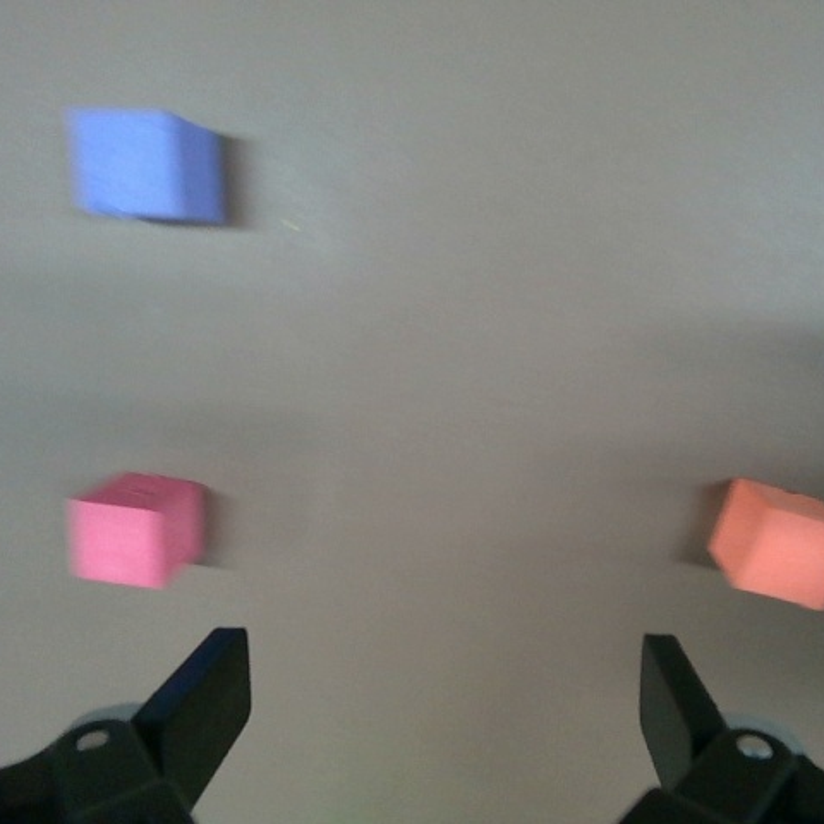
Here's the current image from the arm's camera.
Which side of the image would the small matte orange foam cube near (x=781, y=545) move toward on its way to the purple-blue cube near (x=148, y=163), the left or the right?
left
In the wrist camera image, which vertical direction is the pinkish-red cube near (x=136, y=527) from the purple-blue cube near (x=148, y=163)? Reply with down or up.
down
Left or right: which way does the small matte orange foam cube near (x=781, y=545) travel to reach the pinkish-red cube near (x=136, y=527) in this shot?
left
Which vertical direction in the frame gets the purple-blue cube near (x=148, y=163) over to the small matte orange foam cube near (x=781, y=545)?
down
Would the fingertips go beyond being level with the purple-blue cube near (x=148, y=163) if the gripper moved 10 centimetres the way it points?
no
